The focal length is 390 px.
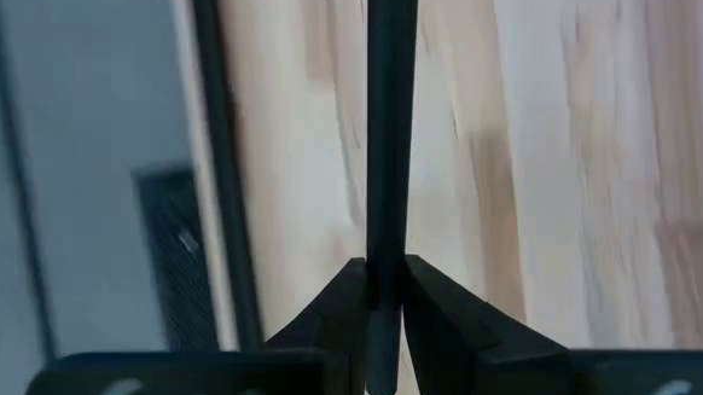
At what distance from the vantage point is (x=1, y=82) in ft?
4.791

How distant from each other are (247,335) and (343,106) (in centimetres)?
21.6

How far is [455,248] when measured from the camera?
311mm

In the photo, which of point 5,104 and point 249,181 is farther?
point 5,104

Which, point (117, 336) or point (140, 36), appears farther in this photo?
point (117, 336)

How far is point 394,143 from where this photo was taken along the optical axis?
0.286 ft

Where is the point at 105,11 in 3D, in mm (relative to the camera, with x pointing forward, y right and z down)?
(1340, -848, -642)

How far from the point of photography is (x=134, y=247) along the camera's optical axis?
136.8cm

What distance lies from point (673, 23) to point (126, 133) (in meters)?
1.477

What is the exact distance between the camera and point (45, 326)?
1.481 metres

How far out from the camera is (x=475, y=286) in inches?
12.16

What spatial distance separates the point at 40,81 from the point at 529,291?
1771 millimetres

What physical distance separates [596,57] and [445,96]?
0.353 feet

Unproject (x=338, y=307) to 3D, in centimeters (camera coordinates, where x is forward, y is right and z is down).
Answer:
(7.3, -0.2, 2.1)

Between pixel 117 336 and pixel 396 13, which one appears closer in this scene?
pixel 396 13

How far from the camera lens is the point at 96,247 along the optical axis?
1.405m

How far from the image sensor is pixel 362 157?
32.4cm

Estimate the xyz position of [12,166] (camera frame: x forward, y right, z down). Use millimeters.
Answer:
(1471, -1298, -121)

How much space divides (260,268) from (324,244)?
0.212 feet

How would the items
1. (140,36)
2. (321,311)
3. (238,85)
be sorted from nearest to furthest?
1. (321,311)
2. (238,85)
3. (140,36)

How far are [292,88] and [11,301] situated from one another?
71.91 inches

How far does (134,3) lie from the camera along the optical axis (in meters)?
1.313

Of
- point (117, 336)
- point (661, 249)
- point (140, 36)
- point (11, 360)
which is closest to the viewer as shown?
point (661, 249)
